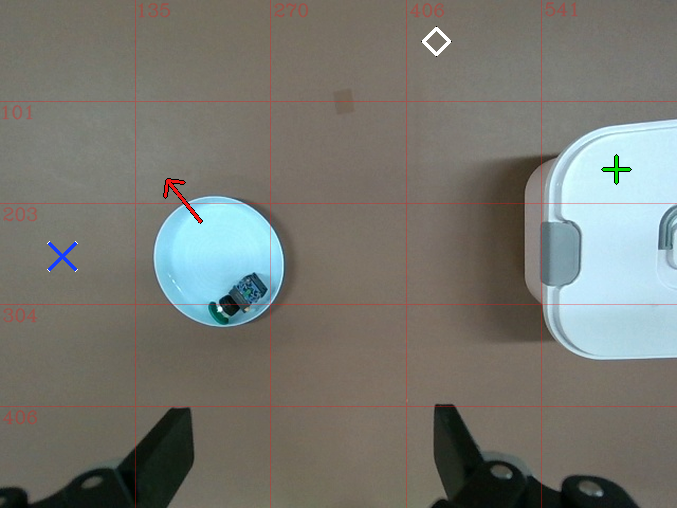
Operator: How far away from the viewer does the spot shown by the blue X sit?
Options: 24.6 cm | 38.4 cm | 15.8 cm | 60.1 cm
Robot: 60.1 cm
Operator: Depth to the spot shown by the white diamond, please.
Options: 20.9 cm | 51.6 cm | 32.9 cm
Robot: 51.6 cm
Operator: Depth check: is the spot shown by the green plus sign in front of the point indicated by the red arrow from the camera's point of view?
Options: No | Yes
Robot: Yes
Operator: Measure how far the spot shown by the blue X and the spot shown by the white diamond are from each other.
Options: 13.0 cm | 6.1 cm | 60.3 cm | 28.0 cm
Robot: 60.3 cm
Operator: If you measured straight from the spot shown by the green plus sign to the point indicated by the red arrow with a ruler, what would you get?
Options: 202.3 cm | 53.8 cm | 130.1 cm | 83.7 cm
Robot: 53.8 cm
